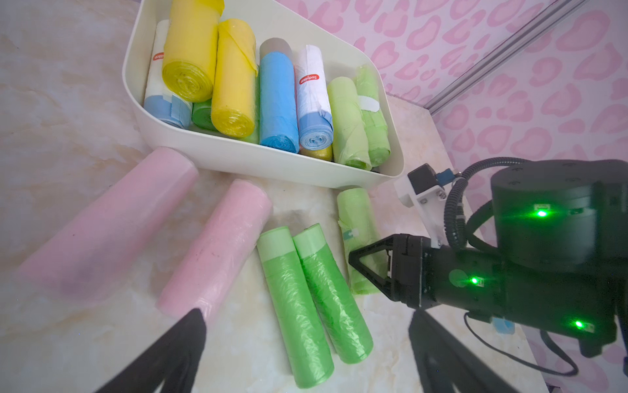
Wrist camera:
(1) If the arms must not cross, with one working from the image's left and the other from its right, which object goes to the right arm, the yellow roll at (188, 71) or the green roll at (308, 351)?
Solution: the green roll
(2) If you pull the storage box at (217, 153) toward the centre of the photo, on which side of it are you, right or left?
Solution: right
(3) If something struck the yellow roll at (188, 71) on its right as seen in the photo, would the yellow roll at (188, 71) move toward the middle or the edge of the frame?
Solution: the edge
